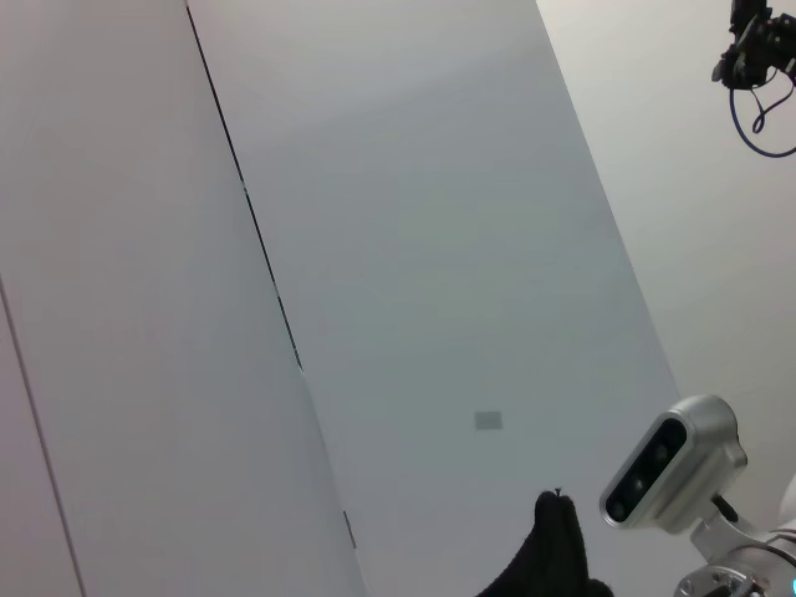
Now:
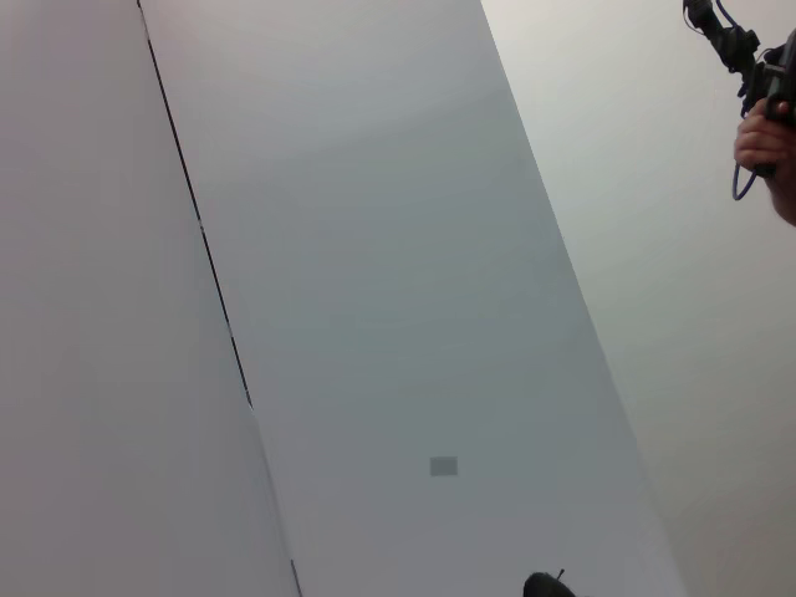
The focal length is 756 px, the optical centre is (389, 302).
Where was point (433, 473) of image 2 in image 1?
[475, 428]
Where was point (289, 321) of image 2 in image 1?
[333, 281]
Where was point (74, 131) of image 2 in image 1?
[123, 98]
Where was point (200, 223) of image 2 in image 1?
[244, 184]
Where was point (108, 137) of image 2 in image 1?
[156, 104]
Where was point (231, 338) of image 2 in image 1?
[278, 298]
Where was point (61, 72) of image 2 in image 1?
[109, 41]
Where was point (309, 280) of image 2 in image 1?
[351, 241]
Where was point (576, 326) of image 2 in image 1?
[618, 283]
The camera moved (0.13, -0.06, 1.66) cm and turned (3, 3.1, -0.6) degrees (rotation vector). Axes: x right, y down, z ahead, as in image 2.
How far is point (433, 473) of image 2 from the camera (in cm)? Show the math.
In image 1: (475, 428)
Lens distortion: small
With the camera's turn undone = (475, 428) rotated by (-3, -3.1, 0.6) degrees = (433, 469)
Disparity in y = 469 − 473 = -4 px, too small to triangulate
Estimated depth ≈ 85.8 cm
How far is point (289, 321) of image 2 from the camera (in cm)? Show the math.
In image 1: (333, 281)
Lens distortion: small
With the camera's turn undone = (333, 281) rotated by (-3, -3.1, 0.6) degrees = (292, 320)
Disparity in x = 292 − 289 = 3 px, too small to triangulate
Estimated depth ≈ 90.8 cm
